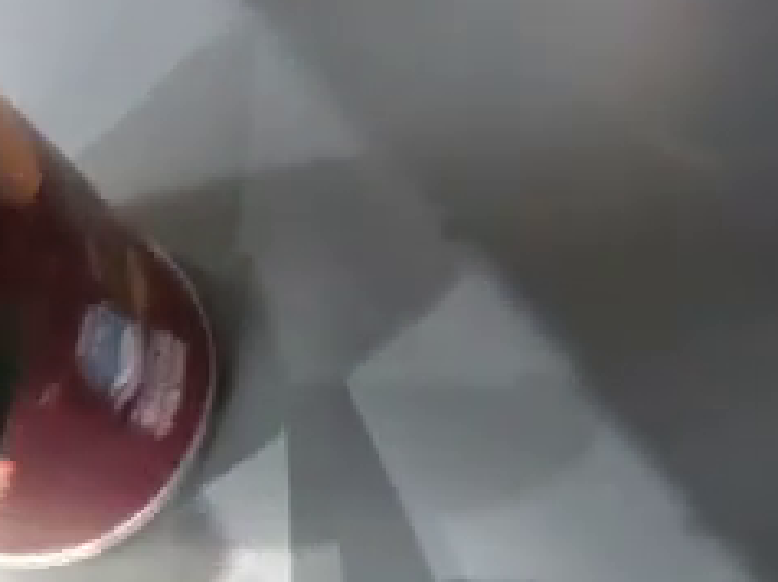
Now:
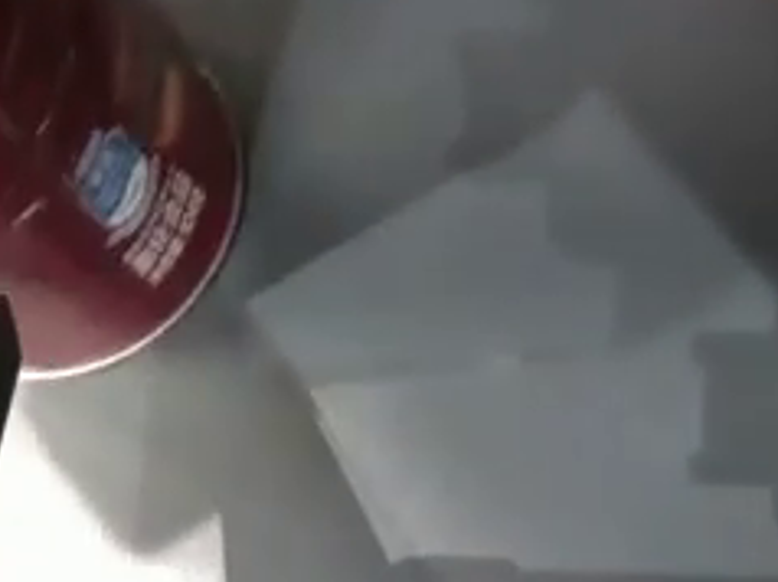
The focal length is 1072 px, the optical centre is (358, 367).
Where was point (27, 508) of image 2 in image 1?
out of view
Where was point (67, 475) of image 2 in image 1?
out of view
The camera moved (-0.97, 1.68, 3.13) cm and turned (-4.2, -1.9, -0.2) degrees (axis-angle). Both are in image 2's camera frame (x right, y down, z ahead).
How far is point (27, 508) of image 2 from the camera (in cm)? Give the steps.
Match in image 1: out of view, so can't triangulate
Estimated depth ~ 19.2 cm
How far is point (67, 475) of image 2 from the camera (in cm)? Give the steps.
Match in image 1: out of view, so can't triangulate
Estimated depth ~ 19.2 cm
